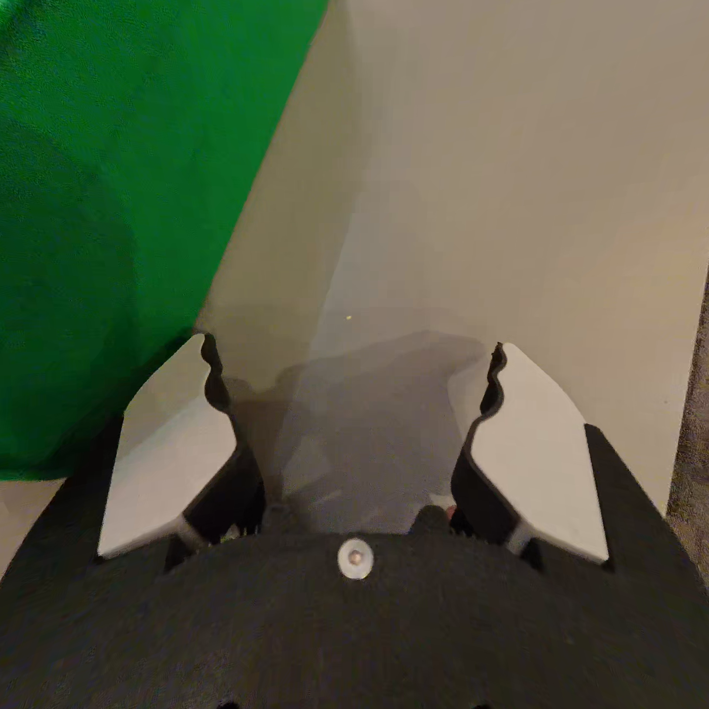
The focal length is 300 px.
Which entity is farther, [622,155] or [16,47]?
[622,155]

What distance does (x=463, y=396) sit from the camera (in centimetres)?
13.9

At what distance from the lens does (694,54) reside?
0.181 meters

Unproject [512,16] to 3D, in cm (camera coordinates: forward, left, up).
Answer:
(17.8, -9.5, 20.2)

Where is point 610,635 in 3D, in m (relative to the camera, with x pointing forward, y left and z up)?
(0.045, -0.038, -0.042)

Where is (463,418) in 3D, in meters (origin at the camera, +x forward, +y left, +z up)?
(0.137, -0.050, -0.030)

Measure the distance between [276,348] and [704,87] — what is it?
29.3 centimetres

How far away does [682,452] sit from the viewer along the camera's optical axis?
0.876 meters

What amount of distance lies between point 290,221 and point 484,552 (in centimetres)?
15.0

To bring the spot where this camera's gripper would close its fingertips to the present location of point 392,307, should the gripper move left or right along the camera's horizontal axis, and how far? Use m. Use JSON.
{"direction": "right", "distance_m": 0.018}

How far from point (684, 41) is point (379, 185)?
217mm

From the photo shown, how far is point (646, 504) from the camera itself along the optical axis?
0.062 m

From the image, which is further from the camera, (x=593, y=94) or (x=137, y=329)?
(x=593, y=94)

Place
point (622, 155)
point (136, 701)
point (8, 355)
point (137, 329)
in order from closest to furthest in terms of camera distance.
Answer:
point (136, 701), point (8, 355), point (137, 329), point (622, 155)

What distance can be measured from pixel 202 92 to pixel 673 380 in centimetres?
23.1

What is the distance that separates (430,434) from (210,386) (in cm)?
9.4

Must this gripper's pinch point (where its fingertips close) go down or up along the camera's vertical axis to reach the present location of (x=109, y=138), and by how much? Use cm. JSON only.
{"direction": "up", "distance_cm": 4.0}

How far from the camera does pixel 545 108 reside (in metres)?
0.169

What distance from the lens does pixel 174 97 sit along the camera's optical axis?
8.3 centimetres

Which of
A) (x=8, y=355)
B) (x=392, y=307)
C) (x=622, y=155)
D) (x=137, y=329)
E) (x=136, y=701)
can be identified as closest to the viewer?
(x=136, y=701)

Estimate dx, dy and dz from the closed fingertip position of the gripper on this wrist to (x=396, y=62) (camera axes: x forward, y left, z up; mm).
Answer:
(24, -23, 155)

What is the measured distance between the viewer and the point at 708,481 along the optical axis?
838mm

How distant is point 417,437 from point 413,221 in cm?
10.7

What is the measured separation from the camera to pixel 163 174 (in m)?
0.089

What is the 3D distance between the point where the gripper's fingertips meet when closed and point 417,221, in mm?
67

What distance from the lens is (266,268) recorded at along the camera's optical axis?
14.4cm
